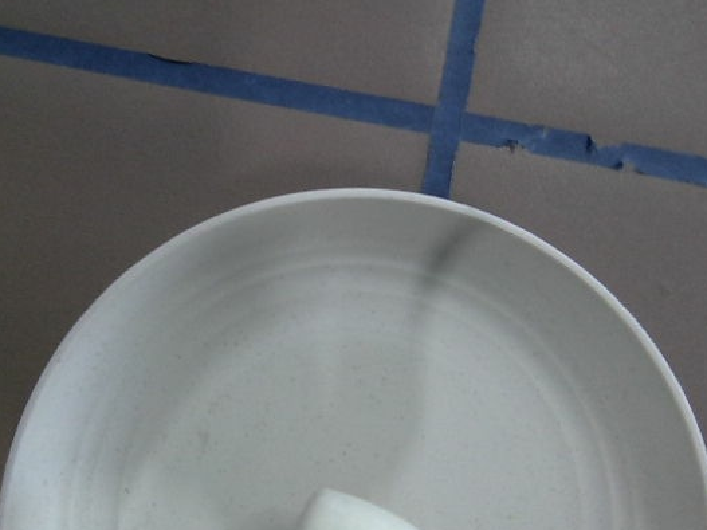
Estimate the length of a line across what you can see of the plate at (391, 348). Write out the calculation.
Real span ≈ 18.5 cm
Opposite edges: (27, 405), (687, 405)
Apparent span = 687 - 27 = 660 px
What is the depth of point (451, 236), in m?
0.184
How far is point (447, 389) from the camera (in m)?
0.197
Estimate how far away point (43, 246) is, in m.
0.206
